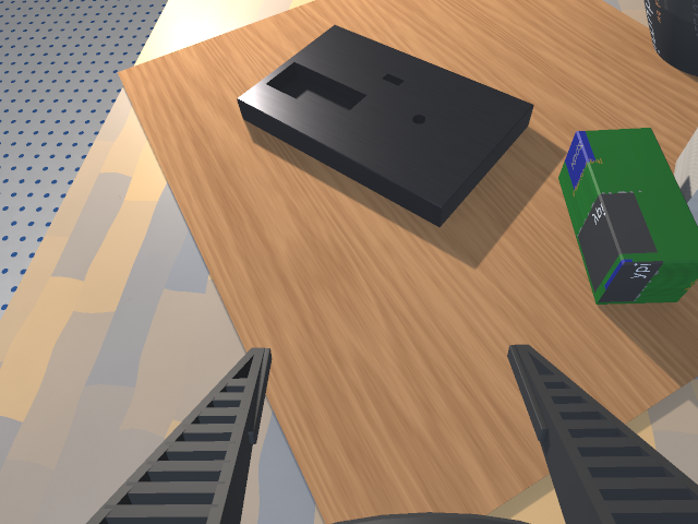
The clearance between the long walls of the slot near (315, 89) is 2.5 centimetres.
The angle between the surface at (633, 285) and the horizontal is 90°.
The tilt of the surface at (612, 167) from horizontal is 0°.
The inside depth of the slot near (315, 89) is 1.1 centimetres.
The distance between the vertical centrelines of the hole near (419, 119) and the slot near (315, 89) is 6.5 centimetres.
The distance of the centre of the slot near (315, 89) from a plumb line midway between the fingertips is 18.2 centimetres.
